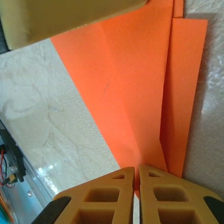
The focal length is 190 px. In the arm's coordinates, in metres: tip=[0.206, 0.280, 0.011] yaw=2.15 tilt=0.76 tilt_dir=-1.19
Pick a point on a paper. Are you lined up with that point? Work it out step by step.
Paper: pixel (142, 76)
Going straight down, the gripper lands at: (142, 171)
Gap right in the picture ≈ 0.003 m
Gap up in the picture ≈ 0.049 m
Picture right, in the arm's axes = (cos(yaw), sin(yaw)) = (cos(2.15), sin(2.15)) = (-0.547, 0.837)
Picture up, in the arm's axes = (-sin(yaw), cos(yaw)) = (-0.837, -0.547)
Move = gap right · picture right + gap up · picture up = 0.003 · (-0.547, 0.837) + 0.049 · (-0.837, -0.547) = (-0.043, -0.024) m
Target = tip + move = (0.206, 0.280) + (-0.043, -0.024) = (0.163, 0.256) m
Length of the move = √((-0.043)² + (-0.024)²) = 0.049 m
Lined up (within 0.02 m)? 0.049 ≥ 0.02, so no
